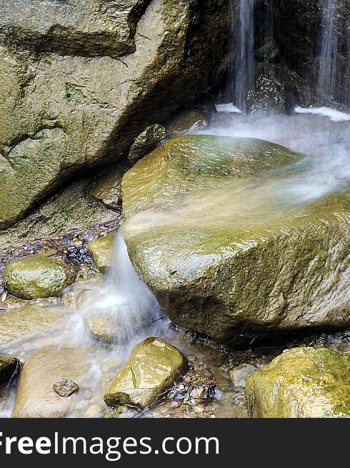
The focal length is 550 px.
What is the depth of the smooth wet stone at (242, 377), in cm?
365.6
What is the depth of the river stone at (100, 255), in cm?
481.4
